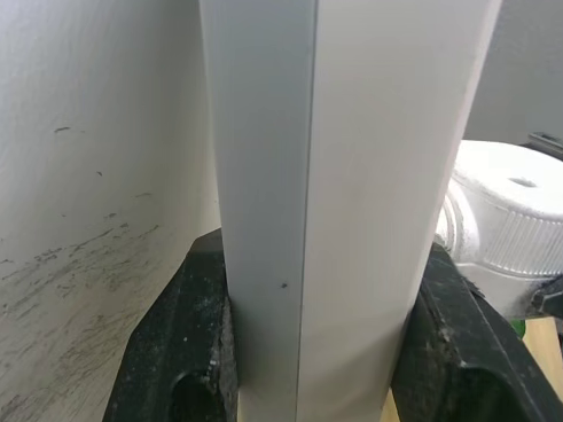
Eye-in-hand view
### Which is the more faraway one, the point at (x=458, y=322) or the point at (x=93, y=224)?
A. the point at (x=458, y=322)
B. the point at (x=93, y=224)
B

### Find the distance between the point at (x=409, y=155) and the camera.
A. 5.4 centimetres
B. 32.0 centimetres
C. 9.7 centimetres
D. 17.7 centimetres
A

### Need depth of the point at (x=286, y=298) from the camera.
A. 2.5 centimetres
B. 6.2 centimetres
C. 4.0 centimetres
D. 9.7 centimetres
B

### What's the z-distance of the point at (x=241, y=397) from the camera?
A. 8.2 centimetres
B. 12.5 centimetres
A

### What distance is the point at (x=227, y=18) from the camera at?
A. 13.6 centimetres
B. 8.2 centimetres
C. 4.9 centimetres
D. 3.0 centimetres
C

